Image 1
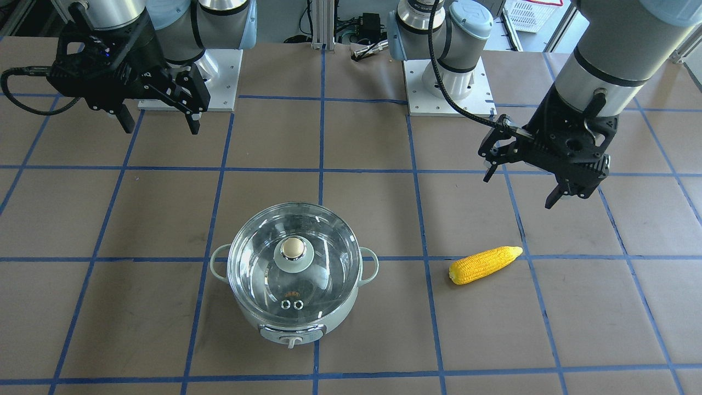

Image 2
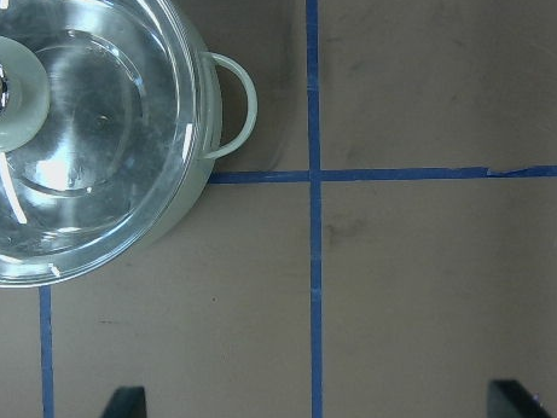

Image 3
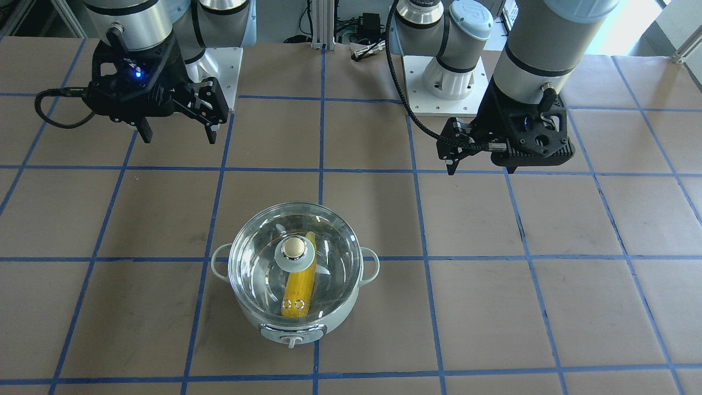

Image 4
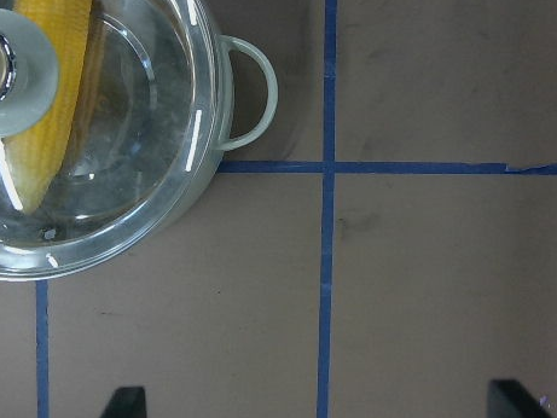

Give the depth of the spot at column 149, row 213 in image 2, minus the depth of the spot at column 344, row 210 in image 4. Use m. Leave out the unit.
-0.106
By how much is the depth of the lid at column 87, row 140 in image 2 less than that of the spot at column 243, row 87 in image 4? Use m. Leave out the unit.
0.071
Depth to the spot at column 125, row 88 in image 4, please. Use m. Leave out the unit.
0.407
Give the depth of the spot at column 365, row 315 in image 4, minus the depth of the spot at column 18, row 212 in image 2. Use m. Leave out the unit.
0.094
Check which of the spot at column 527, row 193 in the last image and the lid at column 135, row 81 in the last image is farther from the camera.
spot at column 527, row 193 in the last image
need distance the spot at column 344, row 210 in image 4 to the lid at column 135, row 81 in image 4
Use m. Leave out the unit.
0.201
